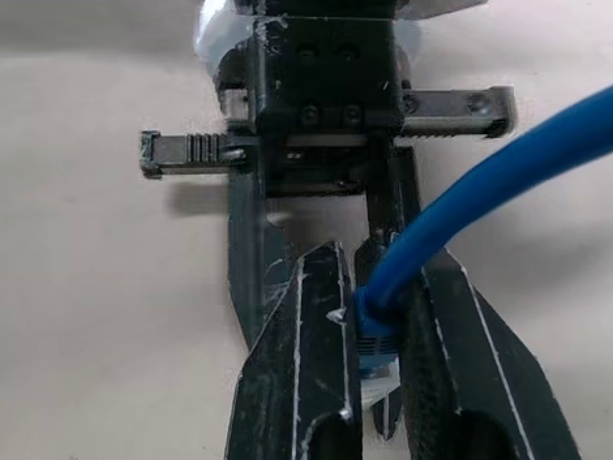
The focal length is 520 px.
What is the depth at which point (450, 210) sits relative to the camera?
6.4 centimetres

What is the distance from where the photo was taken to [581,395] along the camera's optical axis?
5.44 inches

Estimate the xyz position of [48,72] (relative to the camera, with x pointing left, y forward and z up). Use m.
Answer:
(0.094, 0.186, 0.058)

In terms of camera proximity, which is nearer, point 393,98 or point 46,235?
point 393,98

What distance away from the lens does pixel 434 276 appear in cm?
7.4

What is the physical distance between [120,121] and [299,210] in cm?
7.0

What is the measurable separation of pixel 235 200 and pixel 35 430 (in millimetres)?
71

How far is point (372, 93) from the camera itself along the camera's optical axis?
0.365 feet

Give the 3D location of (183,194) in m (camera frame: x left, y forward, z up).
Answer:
(0.038, 0.161, 0.011)

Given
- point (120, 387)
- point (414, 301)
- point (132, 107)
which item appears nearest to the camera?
point (414, 301)

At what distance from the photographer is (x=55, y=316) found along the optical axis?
0.451ft

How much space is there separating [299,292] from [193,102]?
127mm

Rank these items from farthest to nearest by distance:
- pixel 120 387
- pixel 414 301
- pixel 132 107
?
pixel 132 107 → pixel 120 387 → pixel 414 301

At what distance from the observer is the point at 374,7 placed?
0.320 ft

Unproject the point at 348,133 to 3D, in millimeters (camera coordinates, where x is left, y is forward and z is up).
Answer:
(-9, 114, 22)

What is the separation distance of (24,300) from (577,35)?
0.812ft

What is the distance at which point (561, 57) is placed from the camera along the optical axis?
0.220 metres

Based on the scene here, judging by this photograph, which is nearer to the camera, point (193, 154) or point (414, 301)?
point (414, 301)

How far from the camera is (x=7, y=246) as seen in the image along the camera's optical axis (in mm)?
147

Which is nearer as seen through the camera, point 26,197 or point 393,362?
point 393,362

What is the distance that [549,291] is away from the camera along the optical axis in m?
0.155

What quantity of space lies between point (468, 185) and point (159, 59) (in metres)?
0.163

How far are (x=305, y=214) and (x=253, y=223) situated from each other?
0.131 ft
